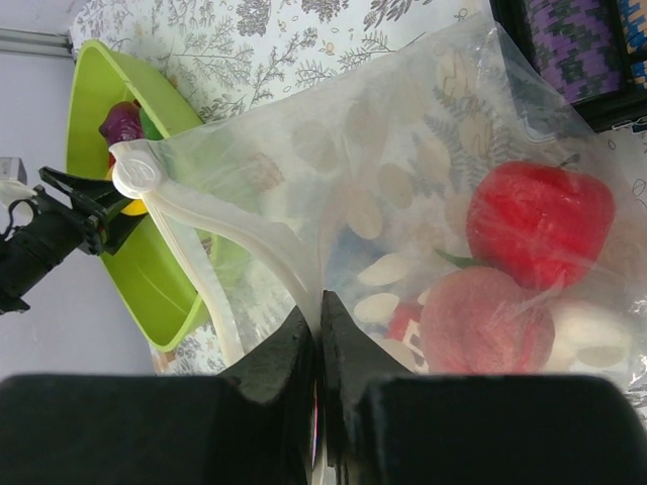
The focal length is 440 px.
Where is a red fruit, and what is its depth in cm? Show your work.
Pixel: (543, 207)
Edges: (518, 282), (556, 167)
Apparent size = √((556 − 518)² + (282 − 167)²) = 121 px
Physical size ≈ 6.9 cm
Depth = focal length × physical size ÷ apparent size = 440 × 6.9 ÷ 121 = 25.1 cm
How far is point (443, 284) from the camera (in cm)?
24.2
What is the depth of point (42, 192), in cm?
51.8
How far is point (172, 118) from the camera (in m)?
0.47
